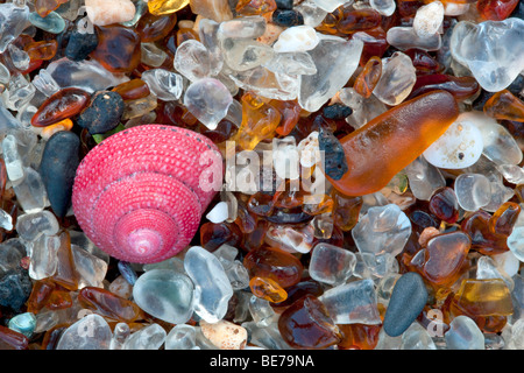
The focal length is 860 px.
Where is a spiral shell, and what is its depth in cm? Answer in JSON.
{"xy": [146, 191], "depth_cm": 10.7}
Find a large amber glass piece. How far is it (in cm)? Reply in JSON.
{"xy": [394, 141], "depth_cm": 11.0}
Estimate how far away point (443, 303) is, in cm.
11.4
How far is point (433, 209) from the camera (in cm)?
11.4
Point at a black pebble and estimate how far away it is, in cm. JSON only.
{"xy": [59, 169], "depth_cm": 11.1}
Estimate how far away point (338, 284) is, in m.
0.114
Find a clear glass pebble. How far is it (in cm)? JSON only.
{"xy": [207, 283], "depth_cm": 10.9}
